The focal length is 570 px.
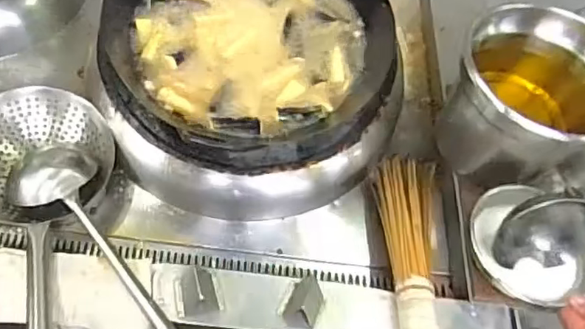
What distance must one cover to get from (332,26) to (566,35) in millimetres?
334

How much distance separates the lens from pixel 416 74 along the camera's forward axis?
3.677ft

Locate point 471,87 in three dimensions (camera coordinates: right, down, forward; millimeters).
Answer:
(249, -110, 828)

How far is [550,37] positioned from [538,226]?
0.276 meters

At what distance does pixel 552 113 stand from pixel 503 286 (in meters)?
0.303

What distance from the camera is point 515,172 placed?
0.900m

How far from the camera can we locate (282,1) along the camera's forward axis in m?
0.912

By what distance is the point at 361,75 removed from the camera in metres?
0.853

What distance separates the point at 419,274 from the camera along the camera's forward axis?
80.4 cm

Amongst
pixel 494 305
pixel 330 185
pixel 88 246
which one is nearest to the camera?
pixel 88 246

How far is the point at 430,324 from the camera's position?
0.764 metres

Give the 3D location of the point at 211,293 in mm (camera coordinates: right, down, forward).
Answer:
(-114, 177, 780)

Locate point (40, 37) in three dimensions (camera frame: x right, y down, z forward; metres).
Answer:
(-0.504, -0.254, 1.073)

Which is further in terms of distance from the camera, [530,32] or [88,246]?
[530,32]

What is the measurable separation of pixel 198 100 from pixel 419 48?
0.529m

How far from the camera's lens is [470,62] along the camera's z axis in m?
0.808

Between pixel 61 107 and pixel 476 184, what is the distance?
2.210 feet

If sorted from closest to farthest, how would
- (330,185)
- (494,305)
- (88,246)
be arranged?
(88,246)
(494,305)
(330,185)

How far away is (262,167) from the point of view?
856mm

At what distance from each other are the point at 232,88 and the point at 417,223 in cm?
33.6

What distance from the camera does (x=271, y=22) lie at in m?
0.889

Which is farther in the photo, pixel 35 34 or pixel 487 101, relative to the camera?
pixel 35 34

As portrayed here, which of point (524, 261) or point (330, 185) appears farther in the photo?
point (330, 185)
